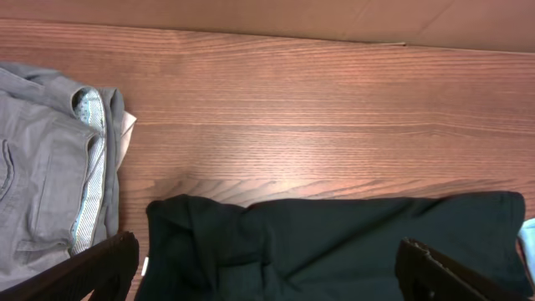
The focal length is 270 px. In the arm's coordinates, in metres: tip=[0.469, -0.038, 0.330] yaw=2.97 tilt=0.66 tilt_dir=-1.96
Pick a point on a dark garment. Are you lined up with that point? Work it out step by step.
Dark garment: pixel (285, 250)
Going straight down, the gripper lands at: (231, 213)
Gap right in the picture ~ 0.083 m
Gap up in the picture ~ -0.056 m
Picture right, in the arm's axes = (cos(yaw), sin(yaw)) = (cos(2.97), sin(2.97)) = (-0.985, 0.171)
Picture up, in the arm's axes = (-sin(yaw), cos(yaw)) = (-0.171, -0.985)
Move = gap right * picture right + gap up * picture up = 0.083 * (-0.985, 0.171) + (-0.056) * (-0.171, -0.985) = (-0.072, 0.069) m
Target = tip + move = (0.469, -0.038) + (-0.072, 0.069) = (0.397, 0.031) m
Length of the move = sqrt((-0.072)**2 + 0.069**2) = 0.100 m
Lined up (within 0.02 m)? 0.100 >= 0.02, so no
